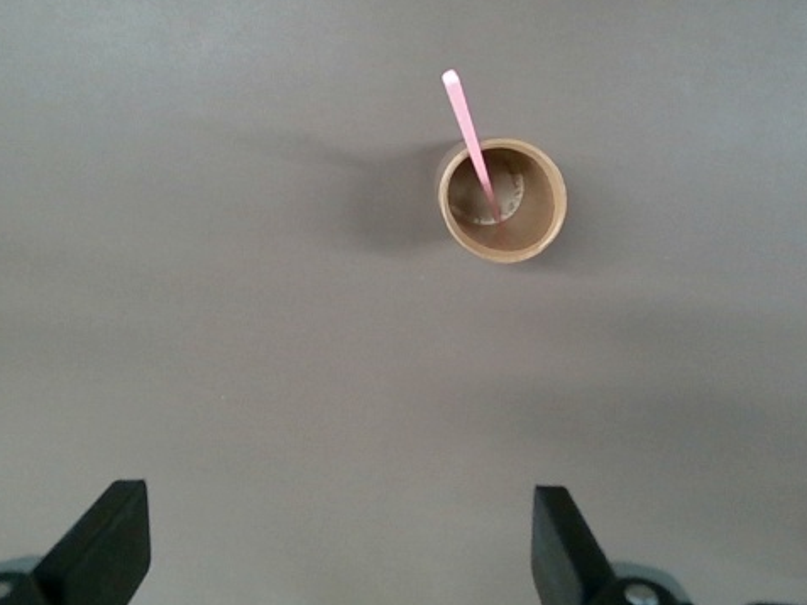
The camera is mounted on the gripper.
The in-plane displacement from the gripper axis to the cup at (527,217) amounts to 11.9 cm right and 5.4 cm up.
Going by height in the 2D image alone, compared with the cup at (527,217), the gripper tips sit lower.
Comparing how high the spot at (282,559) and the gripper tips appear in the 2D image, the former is lower.
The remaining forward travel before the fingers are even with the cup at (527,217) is 34.5 cm.
